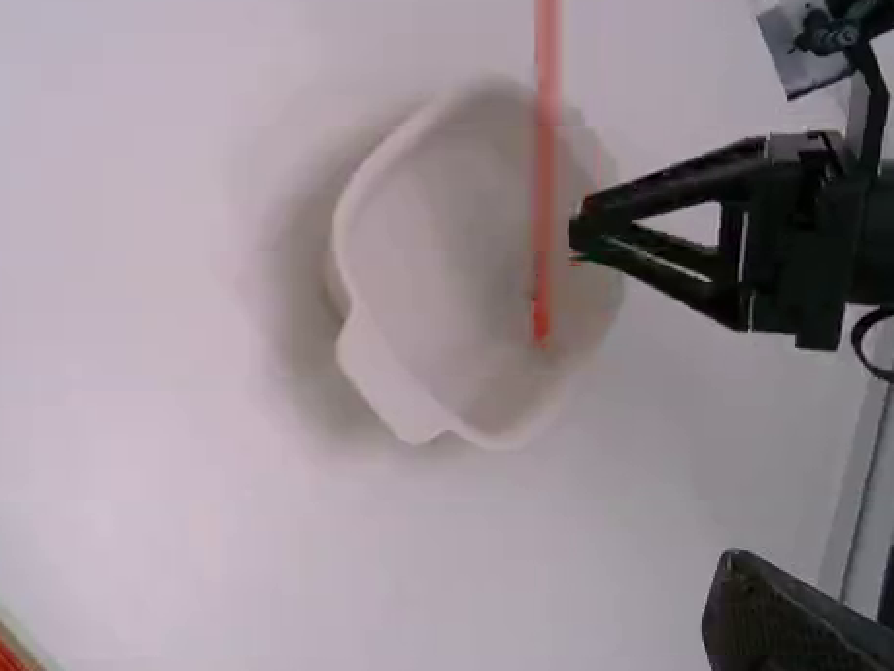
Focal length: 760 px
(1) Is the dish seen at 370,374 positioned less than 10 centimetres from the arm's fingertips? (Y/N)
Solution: N
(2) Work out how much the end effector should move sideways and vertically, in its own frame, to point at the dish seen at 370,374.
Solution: right 1.2 centimetres, down 7.8 centimetres
